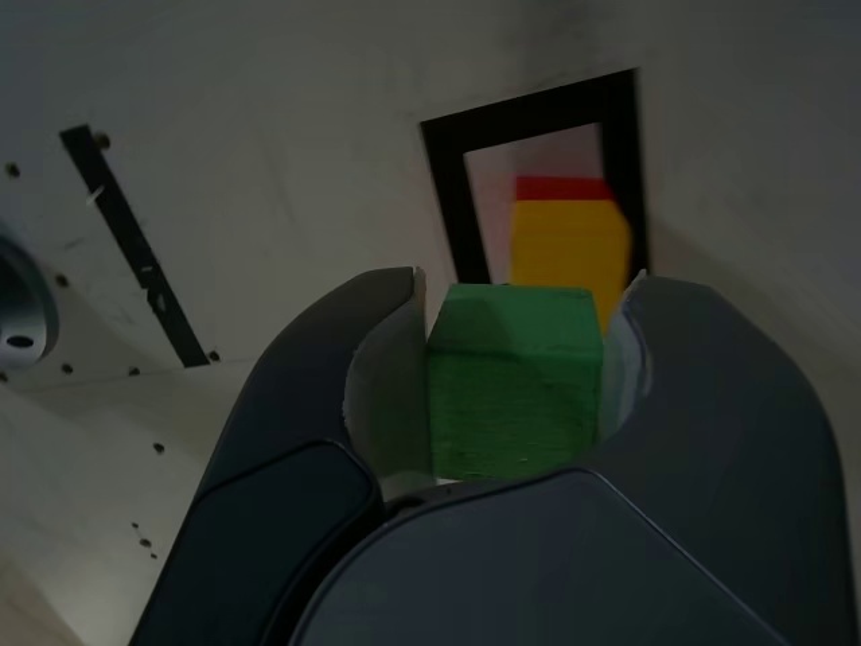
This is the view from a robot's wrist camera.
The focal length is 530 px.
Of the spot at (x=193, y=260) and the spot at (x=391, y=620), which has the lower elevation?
It's the spot at (x=193, y=260).

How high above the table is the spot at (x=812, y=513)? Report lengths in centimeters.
Its height is 21.3 cm.

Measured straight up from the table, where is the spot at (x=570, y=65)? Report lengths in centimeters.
It's 0.0 cm up.

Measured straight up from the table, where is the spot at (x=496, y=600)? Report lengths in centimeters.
It's 22.5 cm up.

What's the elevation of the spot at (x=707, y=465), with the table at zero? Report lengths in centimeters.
It's 20.8 cm up.

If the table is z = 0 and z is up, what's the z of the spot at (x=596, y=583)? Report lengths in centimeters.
Its height is 22.2 cm.

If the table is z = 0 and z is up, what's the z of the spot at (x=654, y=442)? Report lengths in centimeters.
Its height is 20.5 cm.

